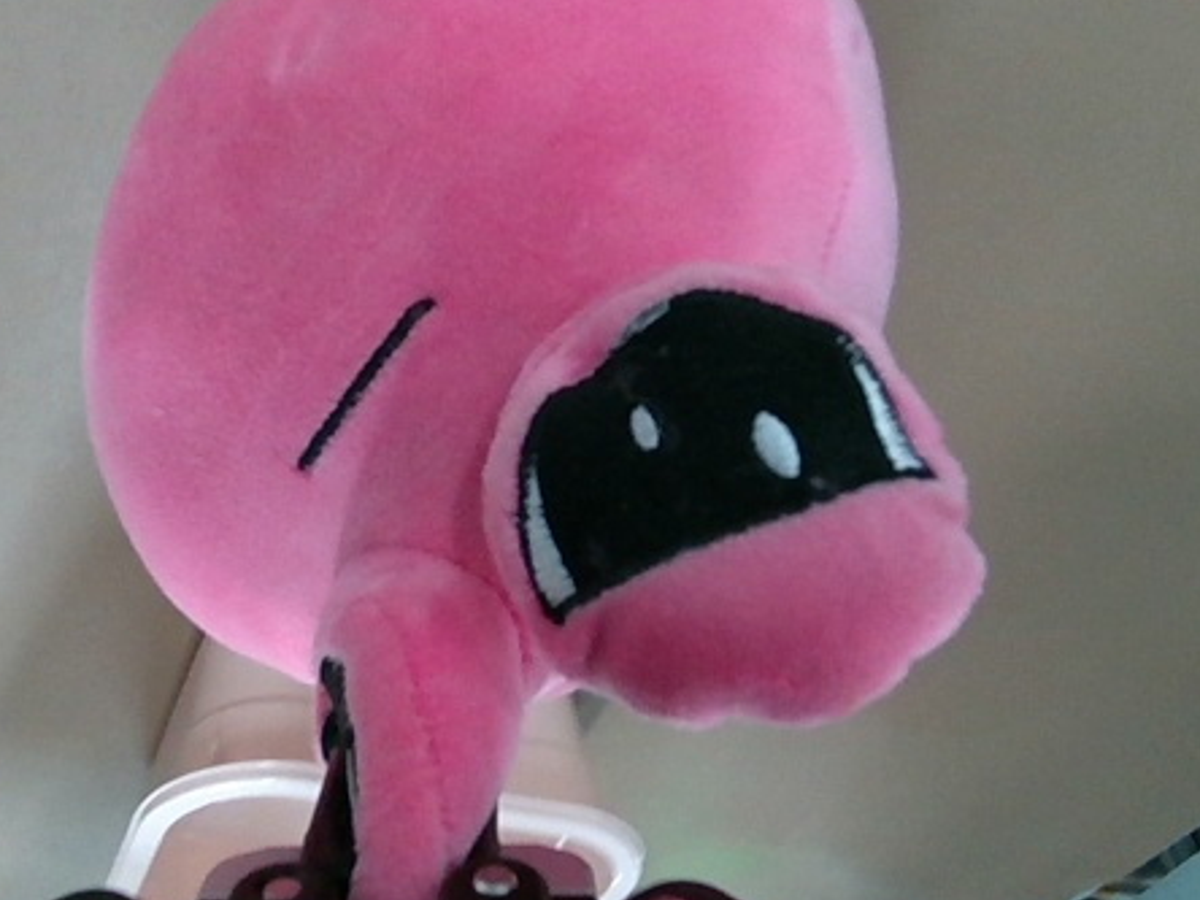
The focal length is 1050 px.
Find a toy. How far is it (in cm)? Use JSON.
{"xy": [504, 279], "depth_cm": 16.6}
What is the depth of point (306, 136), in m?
0.181
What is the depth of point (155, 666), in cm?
60.0
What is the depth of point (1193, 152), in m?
0.419
